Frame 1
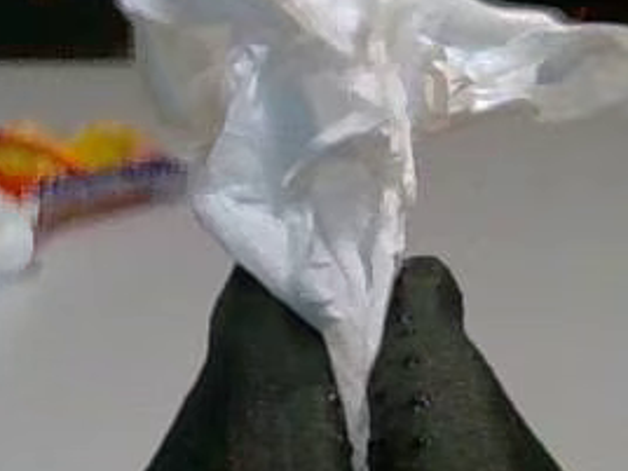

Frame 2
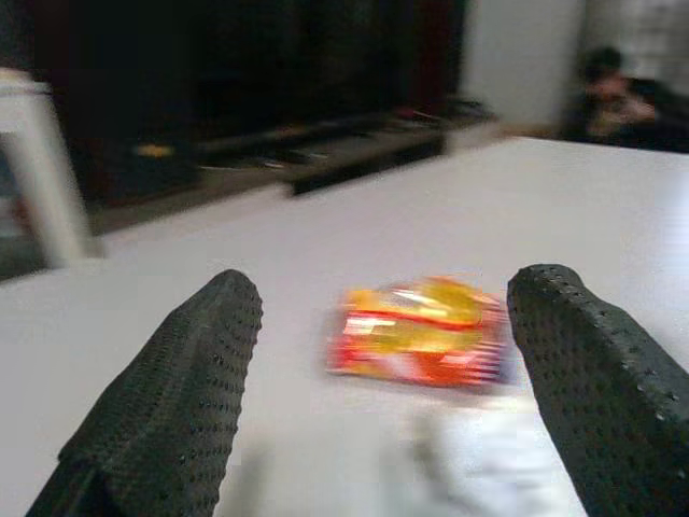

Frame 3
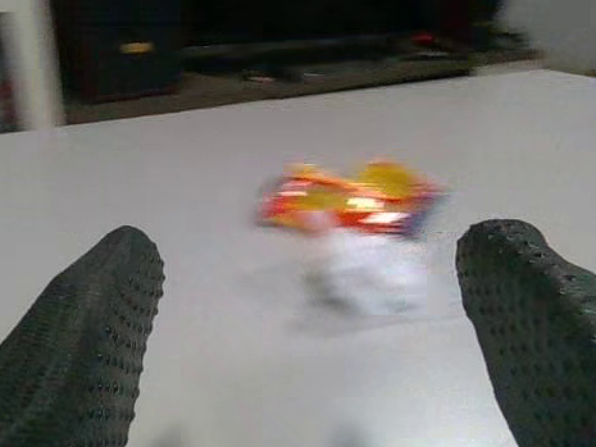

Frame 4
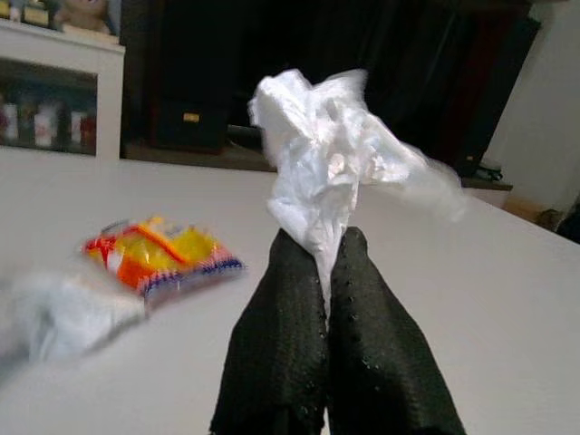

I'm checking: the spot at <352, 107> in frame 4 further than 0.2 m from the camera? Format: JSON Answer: {"answer": false}
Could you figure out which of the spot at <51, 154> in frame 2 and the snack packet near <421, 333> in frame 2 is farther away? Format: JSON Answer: {"answer": "spot at <51, 154> in frame 2"}
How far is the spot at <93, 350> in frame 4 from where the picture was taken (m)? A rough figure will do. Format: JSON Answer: {"answer_m": 0.20}
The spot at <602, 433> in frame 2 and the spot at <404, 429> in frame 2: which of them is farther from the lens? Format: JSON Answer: {"answer": "spot at <404, 429> in frame 2"}
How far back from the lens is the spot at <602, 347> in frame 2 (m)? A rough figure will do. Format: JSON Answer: {"answer_m": 0.07}
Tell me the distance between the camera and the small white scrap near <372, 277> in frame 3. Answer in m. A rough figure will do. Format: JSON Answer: {"answer_m": 0.28}
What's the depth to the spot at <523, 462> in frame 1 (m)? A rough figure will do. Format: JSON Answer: {"answer_m": 0.07}
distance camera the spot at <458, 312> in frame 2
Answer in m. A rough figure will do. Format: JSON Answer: {"answer_m": 0.26}
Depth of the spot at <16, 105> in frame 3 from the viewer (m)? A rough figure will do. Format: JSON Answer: {"answer_m": 0.93}
